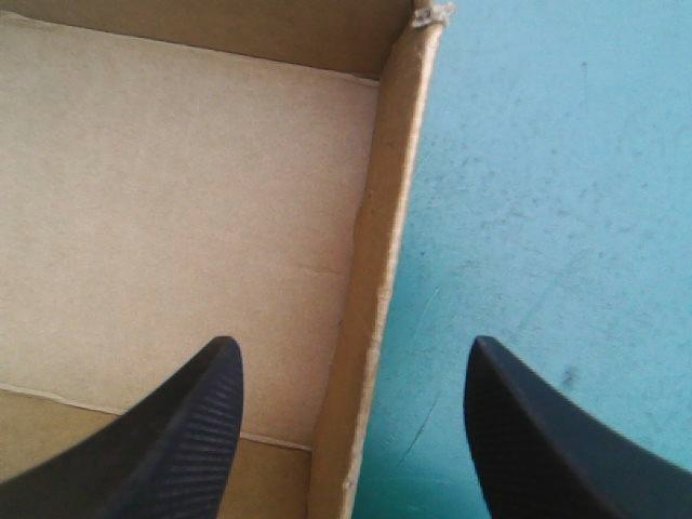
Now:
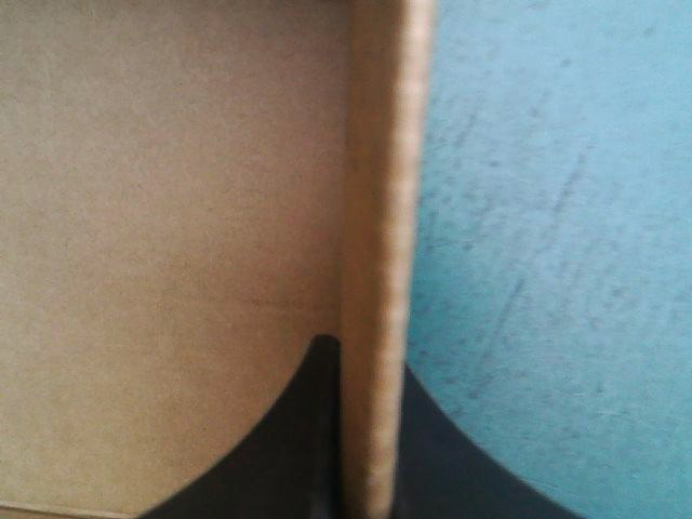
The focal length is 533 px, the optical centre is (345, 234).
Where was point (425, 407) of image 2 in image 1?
on the gripper
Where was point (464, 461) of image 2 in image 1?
on the gripper
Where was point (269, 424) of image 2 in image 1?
on the gripper
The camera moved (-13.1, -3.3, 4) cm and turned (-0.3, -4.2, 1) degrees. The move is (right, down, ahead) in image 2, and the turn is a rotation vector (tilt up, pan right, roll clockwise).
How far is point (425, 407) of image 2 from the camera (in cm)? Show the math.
Match in image 1: it moves with the camera, so can't triangulate
Depth ≈ 8.8 cm
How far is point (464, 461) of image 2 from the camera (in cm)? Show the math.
Match in image 1: it moves with the camera, so can't triangulate
Depth ≈ 7.3 cm
